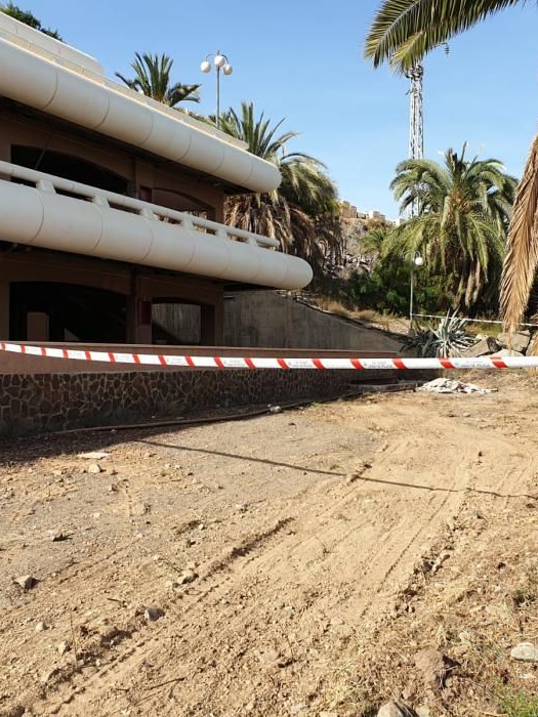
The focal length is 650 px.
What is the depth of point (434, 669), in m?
3.553
